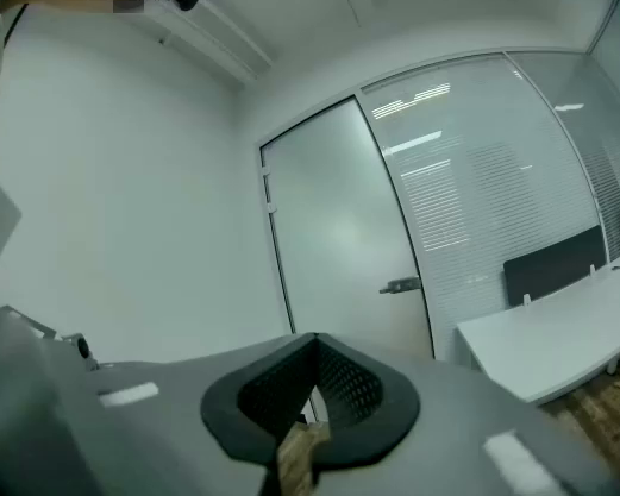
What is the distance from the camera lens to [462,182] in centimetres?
72.6

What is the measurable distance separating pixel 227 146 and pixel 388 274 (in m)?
1.70

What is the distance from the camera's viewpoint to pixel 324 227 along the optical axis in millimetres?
1095

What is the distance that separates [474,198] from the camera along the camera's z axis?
0.70 m

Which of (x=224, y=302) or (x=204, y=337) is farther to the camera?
(x=224, y=302)

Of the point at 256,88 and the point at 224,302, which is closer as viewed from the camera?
the point at 224,302

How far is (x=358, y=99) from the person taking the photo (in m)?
1.01

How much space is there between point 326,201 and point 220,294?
90.9 centimetres

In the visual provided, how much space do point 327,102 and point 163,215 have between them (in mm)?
1362

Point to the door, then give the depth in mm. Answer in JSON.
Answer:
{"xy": [338, 243], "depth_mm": 1046}

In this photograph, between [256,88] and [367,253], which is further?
[256,88]

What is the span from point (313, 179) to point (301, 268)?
0.60 meters

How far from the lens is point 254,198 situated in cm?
135.0

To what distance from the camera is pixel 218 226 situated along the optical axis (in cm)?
122.1

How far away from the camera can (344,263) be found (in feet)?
3.35

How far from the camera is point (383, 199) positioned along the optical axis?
940 mm

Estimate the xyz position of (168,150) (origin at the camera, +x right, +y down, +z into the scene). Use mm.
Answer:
(-1003, -684, 990)

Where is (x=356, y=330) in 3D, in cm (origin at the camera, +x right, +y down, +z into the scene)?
(26.4, 47.3, 96.0)
